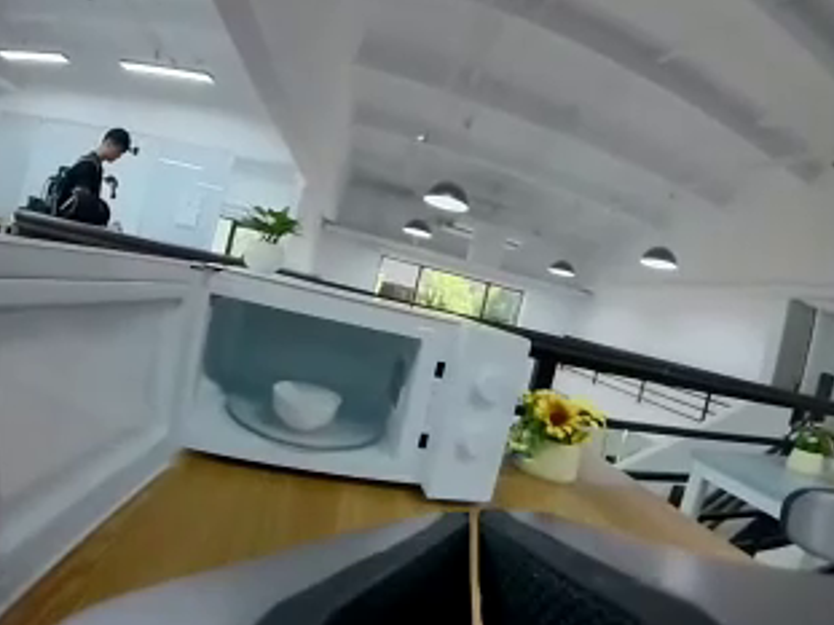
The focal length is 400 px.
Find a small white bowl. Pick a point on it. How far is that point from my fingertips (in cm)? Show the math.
Where the fingertips would meet: at (498, 504), depth ≈ 11.0 cm
Small white bowl: at (307, 406), depth ≈ 54.0 cm
Ahead = object depth - fingertip depth = 54.0 - 11.0 = 43.0 cm
Right of the fingertips ≈ -23.9 cm
Down from the fingertips ≈ 7.0 cm
Straight-line distance = sqrt(ahead^2 + right^2 + down^2) = sqrt(43.0^2 + (-23.9)^2 + 7.0^2) = 49.7 cm
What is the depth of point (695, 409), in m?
5.777
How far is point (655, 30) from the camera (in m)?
2.811
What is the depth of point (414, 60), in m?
3.915
